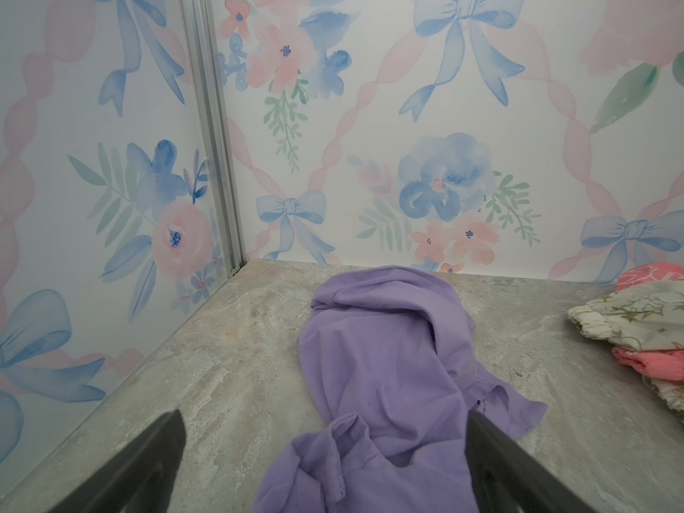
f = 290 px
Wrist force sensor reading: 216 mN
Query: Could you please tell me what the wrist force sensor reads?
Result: 216 mN
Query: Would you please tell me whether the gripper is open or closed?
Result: The gripper is open.
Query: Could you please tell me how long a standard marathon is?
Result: About 42.2 kilometres
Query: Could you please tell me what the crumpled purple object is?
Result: A piece of cloth
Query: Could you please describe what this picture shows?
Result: A gripper's two dark fingers are in front of a crumpled purple cloth on a grey, stone-like surface, with another bundle of fabric at the right and walls decorated with pastel flowers and bows behind.
Query: Say how far the tool tip is from the cloth at (385, 362). Give it in inches.
Result: 6.7 inches
